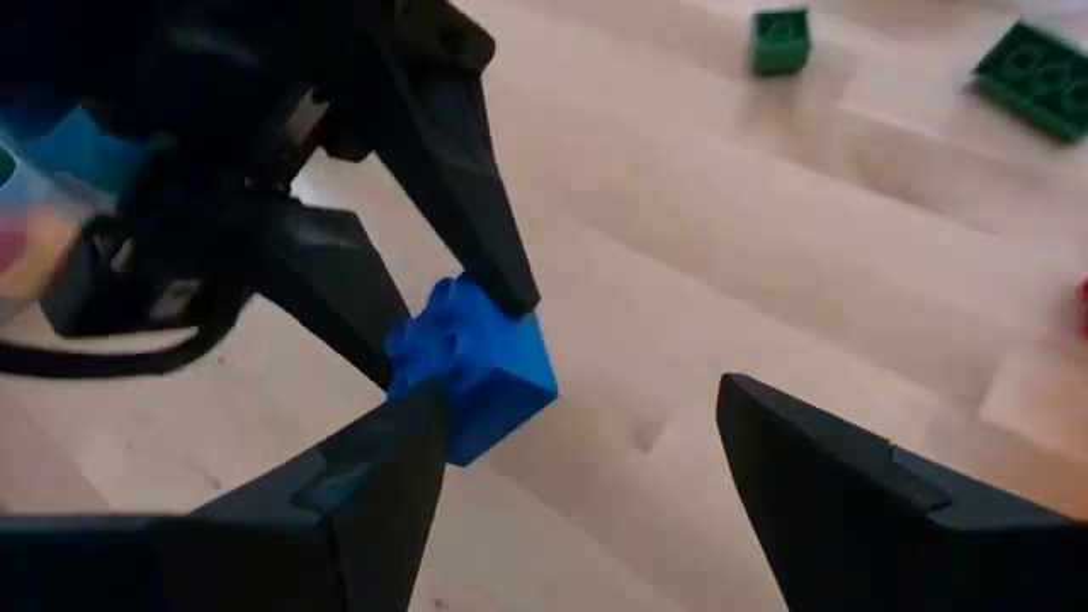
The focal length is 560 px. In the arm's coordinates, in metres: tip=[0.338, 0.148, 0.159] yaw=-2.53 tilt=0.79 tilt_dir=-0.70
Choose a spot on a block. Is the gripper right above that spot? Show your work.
Block: pixel (480, 364)
Going straight down, the gripper lands at: (655, 480)
Error right in the picture ≈ -0.021 m
Error up in the picture ≈ 0.006 m
Picture right, in the arm's axes = (cos(yaw), sin(yaw)) = (cos(-2.53), sin(-2.53)) = (-0.819, -0.574)
Picture up, in the arm's axes = (-sin(yaw), cos(yaw)) = (0.574, -0.819)
Move = error right × picture right + error up × picture up = -0.021 × (-0.819, -0.574) + 0.006 × (0.574, -0.819) = (0.021, 0.007) m
Target = tip + move = (0.338, 0.148) + (0.021, 0.007) = (0.359, 0.155) m
Distance to move = √(0.021² + 0.007²) = 0.022 m
Lined up (within 0.02 m)? 0.022 ≥ 0.02, so no
